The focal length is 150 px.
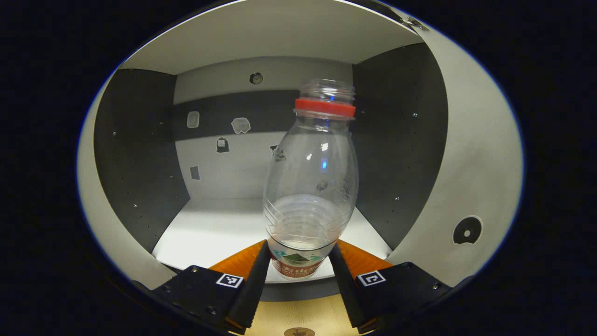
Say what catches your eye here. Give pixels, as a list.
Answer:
- clear plastic bottle (310, 186)

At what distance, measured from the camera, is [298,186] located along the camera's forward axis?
7.3 centimetres

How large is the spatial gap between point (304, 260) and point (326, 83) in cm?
12.4

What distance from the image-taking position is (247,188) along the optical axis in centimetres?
39.3

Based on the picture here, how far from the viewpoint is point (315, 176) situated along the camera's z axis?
0.071 meters

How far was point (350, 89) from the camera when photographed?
62mm

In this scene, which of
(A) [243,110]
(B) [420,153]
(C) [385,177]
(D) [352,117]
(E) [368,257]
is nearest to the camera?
(D) [352,117]

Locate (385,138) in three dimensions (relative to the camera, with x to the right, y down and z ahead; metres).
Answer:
(0.167, -0.070, 0.242)

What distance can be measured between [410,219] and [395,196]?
59 mm

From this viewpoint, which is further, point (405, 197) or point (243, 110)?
point (243, 110)

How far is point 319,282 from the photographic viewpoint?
0.172 metres

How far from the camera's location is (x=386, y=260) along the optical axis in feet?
0.633

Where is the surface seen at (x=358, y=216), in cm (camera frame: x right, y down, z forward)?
(15.1, 12.8, 33.1)

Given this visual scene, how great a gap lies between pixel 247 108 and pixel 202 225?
332 millimetres

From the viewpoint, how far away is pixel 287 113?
334 millimetres

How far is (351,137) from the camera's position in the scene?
1.234 feet

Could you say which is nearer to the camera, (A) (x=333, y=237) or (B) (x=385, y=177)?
(A) (x=333, y=237)

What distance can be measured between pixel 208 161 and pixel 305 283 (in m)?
0.382
